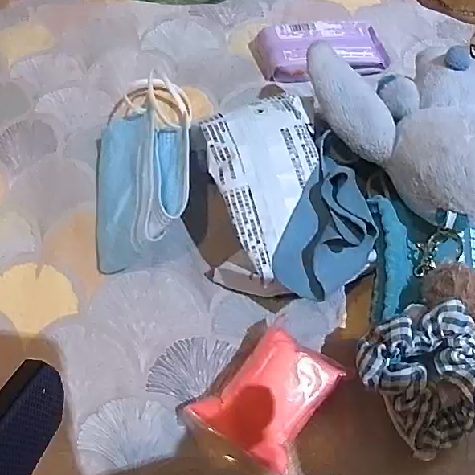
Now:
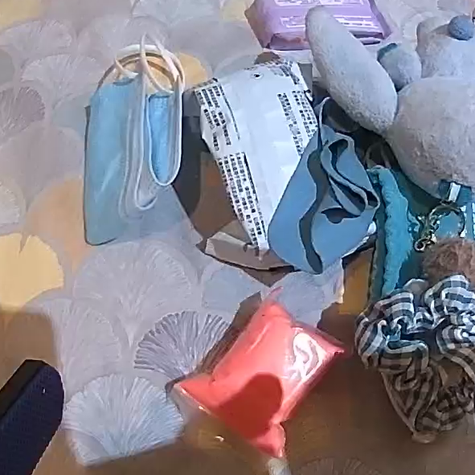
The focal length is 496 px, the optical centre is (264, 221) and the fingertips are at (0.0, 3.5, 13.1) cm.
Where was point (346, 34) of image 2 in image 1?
[346, 68]
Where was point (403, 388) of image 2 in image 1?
[403, 408]
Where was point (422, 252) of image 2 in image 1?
[421, 278]
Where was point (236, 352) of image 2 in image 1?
[243, 376]
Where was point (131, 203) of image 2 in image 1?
[142, 235]
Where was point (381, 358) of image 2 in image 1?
[381, 380]
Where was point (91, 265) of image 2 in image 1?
[104, 293]
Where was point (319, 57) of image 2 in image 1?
[320, 91]
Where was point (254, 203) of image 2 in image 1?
[259, 234]
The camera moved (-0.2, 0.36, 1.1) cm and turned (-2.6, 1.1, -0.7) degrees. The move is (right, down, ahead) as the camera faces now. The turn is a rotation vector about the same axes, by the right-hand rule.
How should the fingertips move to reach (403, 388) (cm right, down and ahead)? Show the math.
In image 1: (403, 408)
Lens distortion: too large to triangulate
Depth by eye ~ 19.4 cm
Right of the camera ~ 5.8 cm
Down from the camera ~ 7.0 cm
Offset = (right, down, depth) - fingertips = (5.8, 7.0, 19.4) - (0.0, 3.5, 13.1) = (5.8, 3.5, 6.3) cm
Between the fingers? no
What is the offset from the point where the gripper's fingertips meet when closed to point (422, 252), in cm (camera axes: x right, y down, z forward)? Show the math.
In image 1: (421, 278)
Lens distortion: too large to triangulate
Depth by eye ~ 22.5 cm
Right of the camera ~ 7.4 cm
Down from the camera ~ 1.5 cm
Offset = (right, down, depth) - fingertips = (7.4, 1.5, 22.5) - (0.0, 3.5, 13.1) = (7.4, -2.0, 9.4) cm
Between the fingers? no
